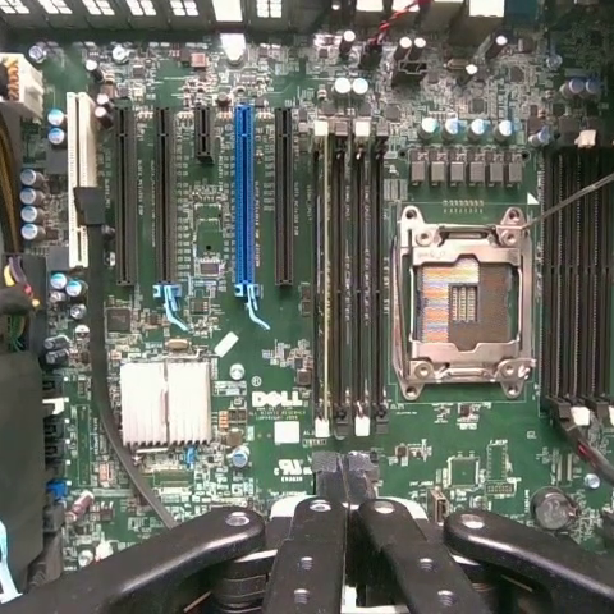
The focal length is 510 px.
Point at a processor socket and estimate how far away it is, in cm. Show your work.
Pixel: (462, 284)
Endpoints: (461, 223), (463, 382)
Size in the image = sqrt((463 - 461)^2 + (382 - 223)^2) = 159 px
Real size ≈ 8.4 cm
Distance from the camera = focal length * real size / size in the image = 510 * 8.4 / 159 = 26.9 cm
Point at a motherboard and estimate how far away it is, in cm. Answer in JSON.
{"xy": [337, 278], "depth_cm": 26.6}
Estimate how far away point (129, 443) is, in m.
0.26
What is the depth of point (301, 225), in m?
0.27
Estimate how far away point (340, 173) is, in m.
0.26
